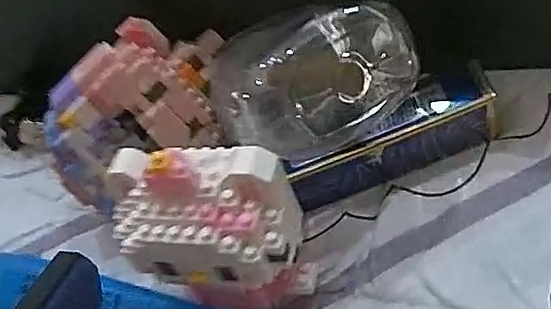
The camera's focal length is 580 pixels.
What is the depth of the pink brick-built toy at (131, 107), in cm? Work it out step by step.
Real span ~ 5.6 cm
Opposite edges: (54, 158), (216, 52)
Span in the image = sqrt((216 - 54)**2 + (158 - 52)**2) = 194 px
Distance from the camera = focal length * real span / span in the image = 580 * 5.6 / 194 = 16.7 cm
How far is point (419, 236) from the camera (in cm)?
14.8
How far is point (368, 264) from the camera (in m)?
0.148
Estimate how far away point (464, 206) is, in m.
0.149
